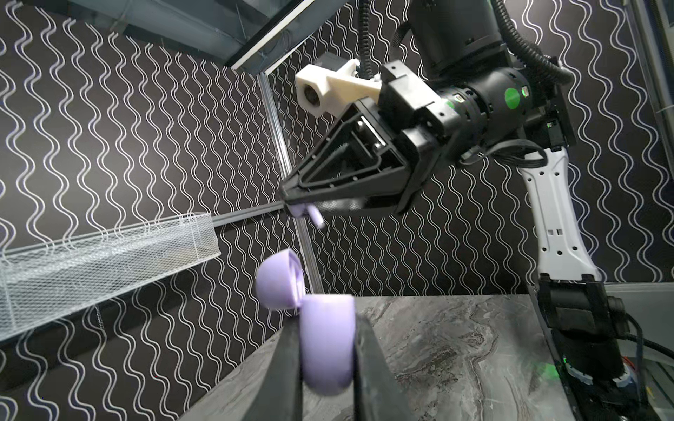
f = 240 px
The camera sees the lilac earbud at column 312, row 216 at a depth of 6.0 inches.
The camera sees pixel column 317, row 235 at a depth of 40.5 inches.
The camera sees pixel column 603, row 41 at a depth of 19.8 inches.
